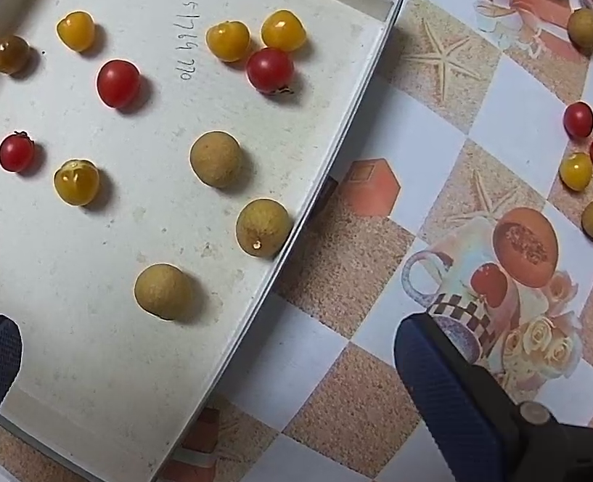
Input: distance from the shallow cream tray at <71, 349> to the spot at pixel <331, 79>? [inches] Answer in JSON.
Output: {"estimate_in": 7.9}
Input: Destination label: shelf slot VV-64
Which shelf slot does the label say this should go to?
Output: VV-64
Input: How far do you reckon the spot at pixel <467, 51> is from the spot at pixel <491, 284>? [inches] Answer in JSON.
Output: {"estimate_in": 5.3}
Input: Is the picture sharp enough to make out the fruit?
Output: Yes, the image is a little soft, but the fruit is easy to make out.
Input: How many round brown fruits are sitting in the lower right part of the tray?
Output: There are three round brown fruits there.
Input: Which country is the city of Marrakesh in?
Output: Morocco
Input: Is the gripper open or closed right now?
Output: It's open
